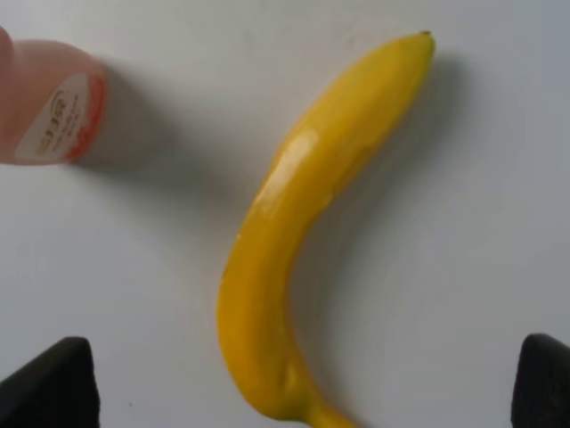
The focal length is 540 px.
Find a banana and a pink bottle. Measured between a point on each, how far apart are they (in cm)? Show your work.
Banana: pixel (294, 249), depth: about 25.0 cm
Pink bottle: pixel (45, 103), depth: about 21.1 cm
Offset across the image: about 11.3 cm
Depth offset = 25.0 - 21.1 = 3.9 cm
Distance = sqrt(offset across the image^2 + depth offset^2) = sqrt(11.3^2 + 3.9^2) = 12.0 cm
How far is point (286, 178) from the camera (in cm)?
24.4
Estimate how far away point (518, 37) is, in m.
0.265
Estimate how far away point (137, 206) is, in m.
0.274
